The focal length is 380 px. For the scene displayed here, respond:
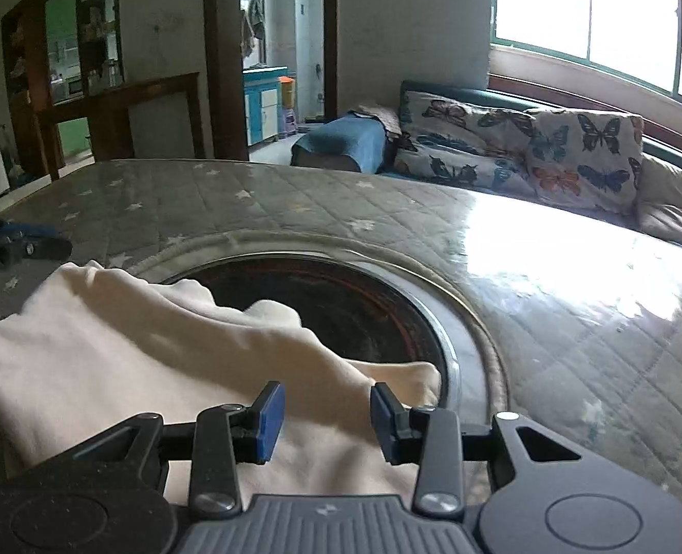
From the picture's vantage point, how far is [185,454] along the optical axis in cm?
8.1

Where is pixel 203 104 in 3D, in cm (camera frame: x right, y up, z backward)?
(-86.4, 111.3, -216.7)

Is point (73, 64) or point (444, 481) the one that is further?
point (73, 64)

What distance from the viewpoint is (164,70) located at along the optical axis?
6.868 ft

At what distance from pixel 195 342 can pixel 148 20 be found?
9.052 ft

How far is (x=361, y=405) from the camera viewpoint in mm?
168

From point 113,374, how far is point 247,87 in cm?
298.6

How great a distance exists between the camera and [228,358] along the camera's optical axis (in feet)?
0.64

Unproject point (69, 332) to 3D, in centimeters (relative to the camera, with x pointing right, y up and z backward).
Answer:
(-17.1, -3.3, -19.7)

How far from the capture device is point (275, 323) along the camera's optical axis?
8.46 inches

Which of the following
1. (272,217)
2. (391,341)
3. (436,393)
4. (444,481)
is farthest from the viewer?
(272,217)

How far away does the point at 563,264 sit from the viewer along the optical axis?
323 millimetres

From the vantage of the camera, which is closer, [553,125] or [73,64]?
[553,125]

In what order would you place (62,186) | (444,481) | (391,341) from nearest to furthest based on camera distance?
(444,481) < (391,341) < (62,186)

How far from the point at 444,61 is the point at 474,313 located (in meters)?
1.80

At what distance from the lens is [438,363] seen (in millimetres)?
220

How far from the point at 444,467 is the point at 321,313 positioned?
0.647 feet

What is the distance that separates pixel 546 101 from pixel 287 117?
2.47 meters

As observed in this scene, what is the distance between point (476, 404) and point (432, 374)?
31 millimetres

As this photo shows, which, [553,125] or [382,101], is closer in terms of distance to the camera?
[553,125]

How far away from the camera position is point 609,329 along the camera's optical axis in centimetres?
24.3

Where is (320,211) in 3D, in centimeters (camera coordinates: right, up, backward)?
(-2.1, 6.9, -39.6)

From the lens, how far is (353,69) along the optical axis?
5.861ft
